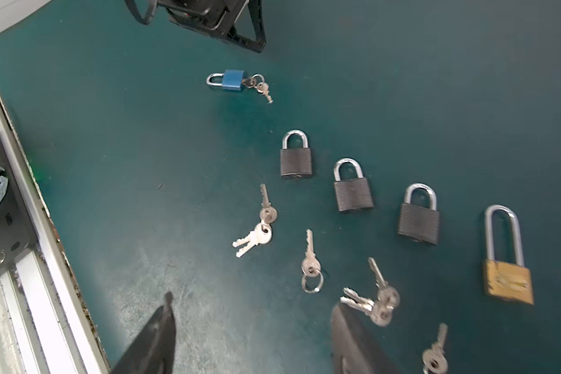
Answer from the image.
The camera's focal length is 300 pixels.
If an editor dragged the two together until they overlapped, respecting occlusion by depth, which of the brass padlock at (507, 278) or the blue padlock at (233, 77) would get covered?
Answer:
The blue padlock
Someone behind the camera has a finger on the brass padlock at (507, 278). Should I tell them to slide it right or left to reach the blue padlock at (233, 77)?
Answer:
Left
If I want a cropped picture showing the black padlock at (417, 219) without the brass padlock at (507, 278), should I cut from the left or right side?
Answer:
Right
If the image's left-right axis were reversed, which side of the blue padlock at (233, 77) would the black padlock at (417, 219) be on: left or right?
Answer:
Left
